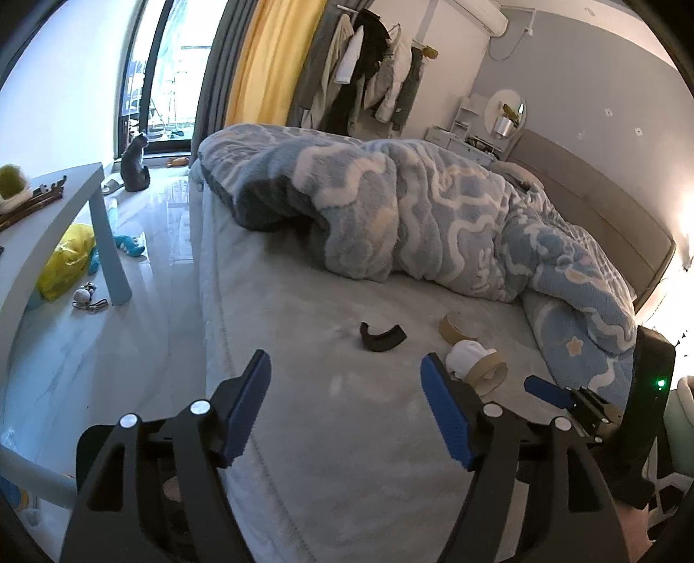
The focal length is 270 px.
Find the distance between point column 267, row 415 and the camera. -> approximately 190 millimeters
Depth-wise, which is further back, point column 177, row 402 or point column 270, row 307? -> point column 177, row 402
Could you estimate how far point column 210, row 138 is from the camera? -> approximately 618 millimeters
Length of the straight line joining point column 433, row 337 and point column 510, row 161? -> approximately 2048 millimeters
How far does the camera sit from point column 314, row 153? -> approximately 249 millimeters
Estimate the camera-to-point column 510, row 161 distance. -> approximately 1620 millimeters
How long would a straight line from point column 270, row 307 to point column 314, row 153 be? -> approximately 166 millimeters
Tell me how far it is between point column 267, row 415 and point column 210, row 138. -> approximately 760 millimeters
